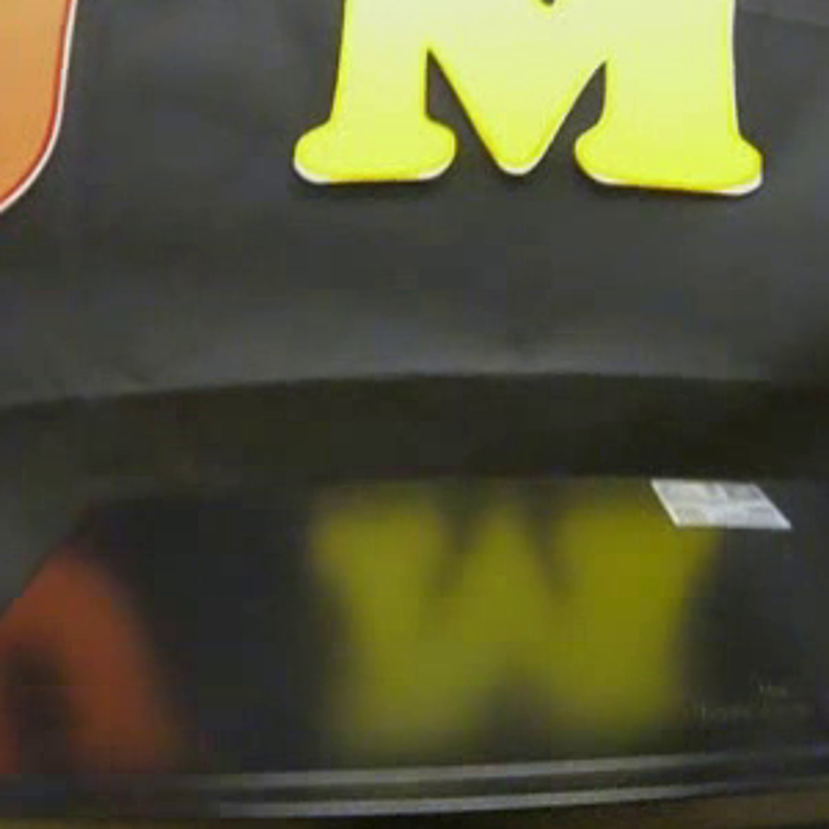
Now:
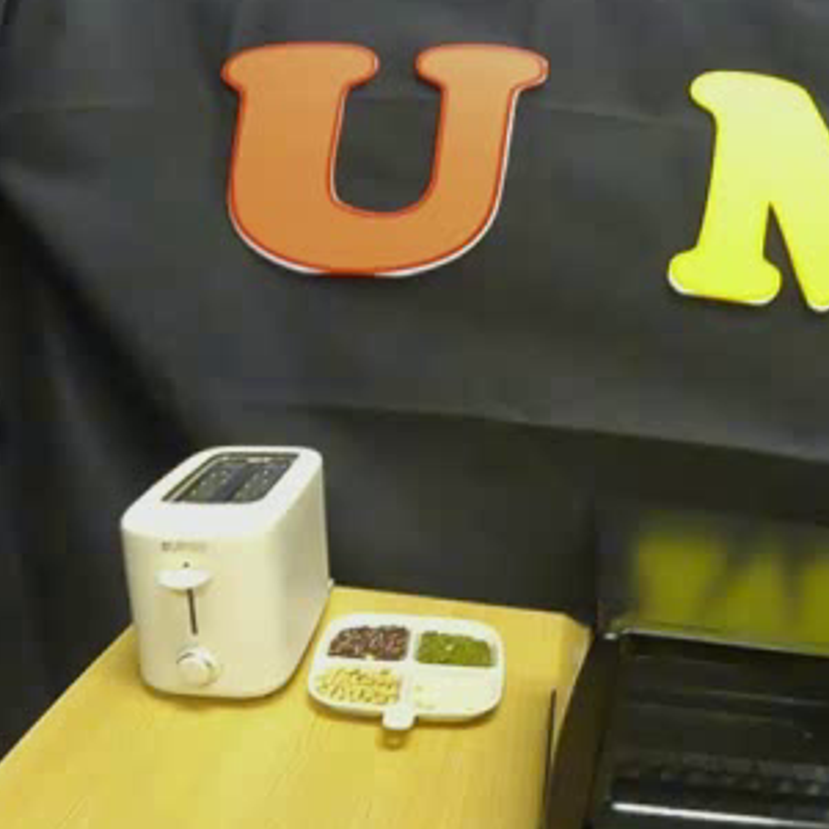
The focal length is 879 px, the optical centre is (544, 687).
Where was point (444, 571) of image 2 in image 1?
hidden
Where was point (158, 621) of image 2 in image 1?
out of view
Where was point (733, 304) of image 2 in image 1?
[394, 184]
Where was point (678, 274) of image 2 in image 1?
[311, 158]
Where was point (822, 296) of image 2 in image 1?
[518, 154]
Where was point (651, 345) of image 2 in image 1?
[292, 260]
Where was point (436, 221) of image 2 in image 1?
out of view
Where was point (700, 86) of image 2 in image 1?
out of view
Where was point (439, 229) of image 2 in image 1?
out of view
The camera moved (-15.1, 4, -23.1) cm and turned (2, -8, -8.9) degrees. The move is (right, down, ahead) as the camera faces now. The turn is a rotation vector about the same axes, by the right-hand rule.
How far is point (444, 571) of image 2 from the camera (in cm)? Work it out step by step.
In image 1: hidden, so can't triangulate
Estimated depth: about 85.5 cm
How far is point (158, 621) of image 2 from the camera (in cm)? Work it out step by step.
In image 1: out of view, so can't triangulate
Estimated depth: about 55.9 cm
